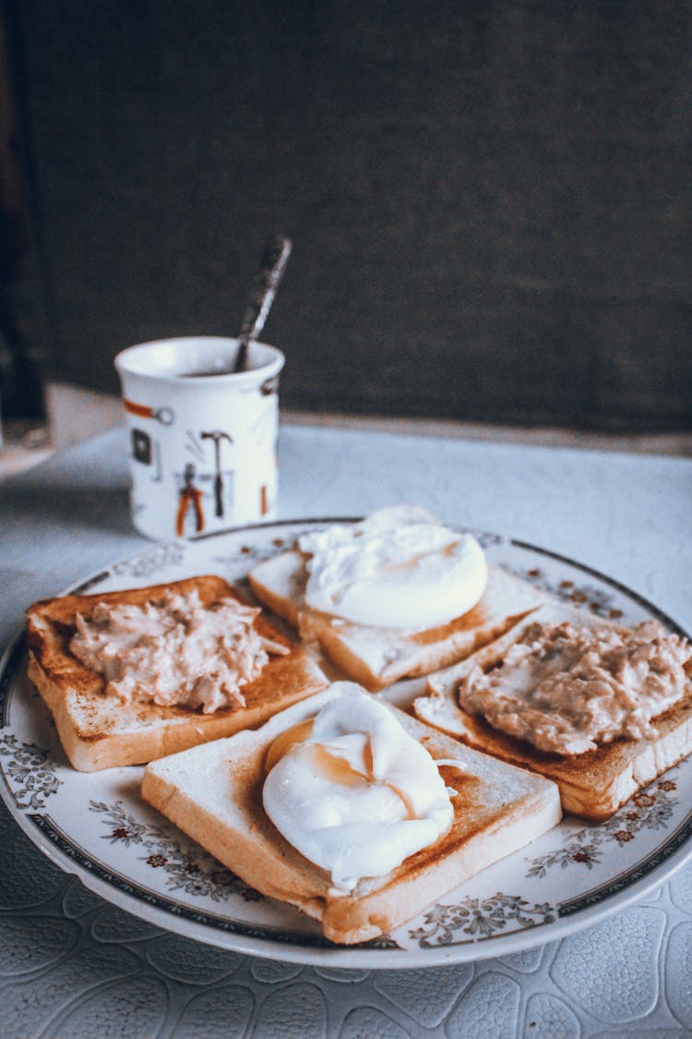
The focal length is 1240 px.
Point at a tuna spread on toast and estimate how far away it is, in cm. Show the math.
Location: (175, 649)
Edges: (69, 643), (288, 651)
Size in pixels = sqrt((288 - 69)^2 + (651 - 643)^2) = 219 px
Real size: about 8.5 cm
Depth = focal length * real size / size in pixels = 1240 * 8.5 / 219 = 48.1 cm
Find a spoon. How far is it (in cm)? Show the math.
Location: (263, 295)
Edges: (235, 371), (283, 235)
Size in pixels = sqrt((283 - 235)^2 + (371 - 235)^2) = 144 px
Real size: about 7.2 cm
Depth = focal length * real size / size in pixels = 1240 * 7.2 / 144 = 62.0 cm
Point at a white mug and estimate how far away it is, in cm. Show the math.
Location: (200, 435)
Edges: (200, 335), (200, 535)
Size in pixels = 535 - 335 = 200 px
Real size: about 9.6 cm
Depth = focal length * real size / size in pixels = 1240 * 9.6 / 200 = 59.5 cm
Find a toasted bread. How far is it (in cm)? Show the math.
Location: (292, 878)
Edges: (145, 800), (553, 825)
Size in pixels = sqrt((553 - 145)^2 + (825 - 800)^2) = 409 px
Real size: about 13.8 cm
Depth = focal length * real size / size in pixels = 1240 * 13.8 / 409 = 41.8 cm
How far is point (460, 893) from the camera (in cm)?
40.4
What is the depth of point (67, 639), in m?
0.500
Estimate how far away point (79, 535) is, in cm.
63.5
